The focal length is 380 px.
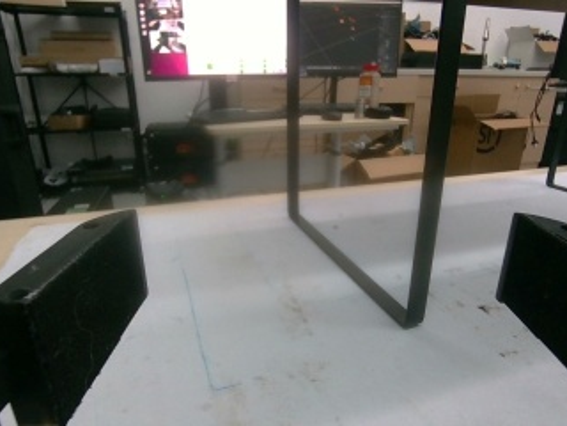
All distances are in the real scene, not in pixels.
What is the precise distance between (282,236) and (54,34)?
115.33 inches

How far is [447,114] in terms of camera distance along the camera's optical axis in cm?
17.9

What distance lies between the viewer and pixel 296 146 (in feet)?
1.177

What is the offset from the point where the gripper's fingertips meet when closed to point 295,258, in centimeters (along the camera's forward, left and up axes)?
(18.3, 0.1, -2.8)

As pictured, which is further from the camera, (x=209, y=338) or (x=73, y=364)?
(x=209, y=338)

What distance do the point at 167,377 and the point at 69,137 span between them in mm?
3146

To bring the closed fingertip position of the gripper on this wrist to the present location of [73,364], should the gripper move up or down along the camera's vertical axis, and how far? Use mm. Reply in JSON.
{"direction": "down", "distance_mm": 20}

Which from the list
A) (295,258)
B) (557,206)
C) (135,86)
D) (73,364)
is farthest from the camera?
(135,86)

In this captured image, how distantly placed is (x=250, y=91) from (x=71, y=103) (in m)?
1.531

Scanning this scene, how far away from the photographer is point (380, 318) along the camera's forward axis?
222 millimetres

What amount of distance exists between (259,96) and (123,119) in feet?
3.585

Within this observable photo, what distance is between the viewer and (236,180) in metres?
1.751

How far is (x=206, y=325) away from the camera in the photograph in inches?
8.45

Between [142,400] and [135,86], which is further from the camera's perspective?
[135,86]

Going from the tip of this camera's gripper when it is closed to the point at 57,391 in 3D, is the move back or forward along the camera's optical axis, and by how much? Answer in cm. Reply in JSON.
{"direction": "back", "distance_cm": 5.0}

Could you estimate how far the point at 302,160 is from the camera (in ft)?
1.214

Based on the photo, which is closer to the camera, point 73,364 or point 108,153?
point 73,364

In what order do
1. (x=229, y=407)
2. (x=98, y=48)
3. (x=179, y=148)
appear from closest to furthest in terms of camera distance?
(x=229, y=407), (x=179, y=148), (x=98, y=48)

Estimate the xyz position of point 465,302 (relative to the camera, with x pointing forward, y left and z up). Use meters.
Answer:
(0.239, -0.113, -0.056)

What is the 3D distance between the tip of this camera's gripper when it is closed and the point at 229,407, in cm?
9.6

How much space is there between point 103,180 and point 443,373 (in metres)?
2.853

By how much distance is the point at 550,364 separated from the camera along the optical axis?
18.7cm

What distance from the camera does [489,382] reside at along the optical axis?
17.6cm

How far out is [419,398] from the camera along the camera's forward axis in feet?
0.550

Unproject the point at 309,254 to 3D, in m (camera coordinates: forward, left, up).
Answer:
(0.300, -0.020, -0.032)

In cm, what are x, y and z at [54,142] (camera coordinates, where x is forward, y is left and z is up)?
(283.2, 171.3, 52.3)

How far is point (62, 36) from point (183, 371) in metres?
2.958
